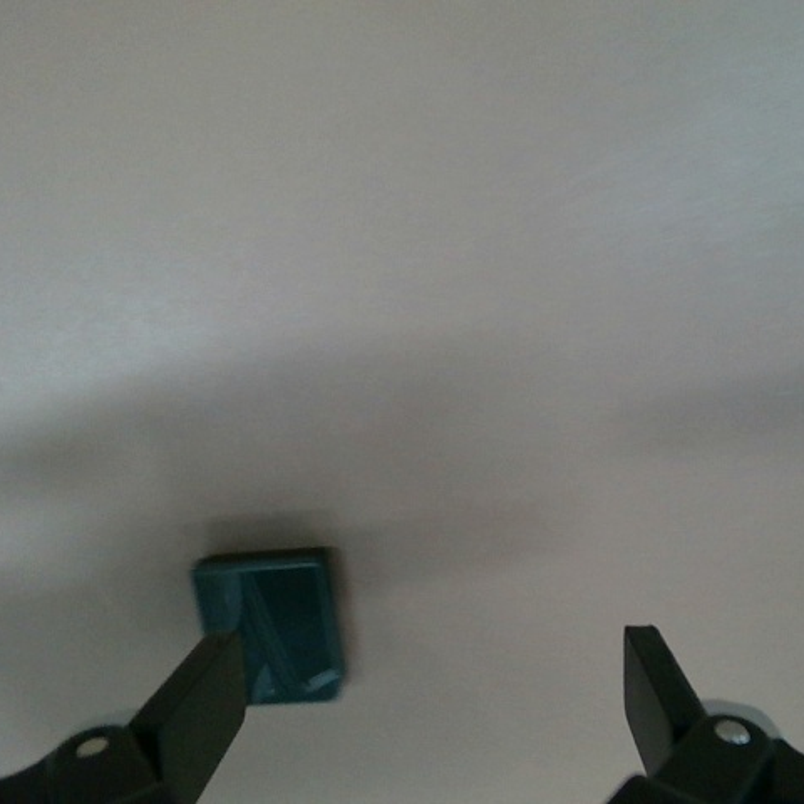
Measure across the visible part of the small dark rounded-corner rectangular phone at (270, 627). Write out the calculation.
True size ≈ 8.3 cm
Opposite edges: (260, 551), (280, 702)
Apparent size = √((280 − 260)² + (702 − 551)²) = 152 px
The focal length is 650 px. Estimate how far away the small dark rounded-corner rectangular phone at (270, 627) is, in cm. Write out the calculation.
Distance from the camera = focal length × true size ÷ apparent size = 650 × 8.3 ÷ 152 = 35.5 cm
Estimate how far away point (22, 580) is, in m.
0.369
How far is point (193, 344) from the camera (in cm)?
33.2
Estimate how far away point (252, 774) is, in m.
0.381
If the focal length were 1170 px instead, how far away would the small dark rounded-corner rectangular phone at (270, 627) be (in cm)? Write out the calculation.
Distance from the camera = focal length × true size ÷ apparent size = 1170 × 8.3 ÷ 152 = 63.9 cm
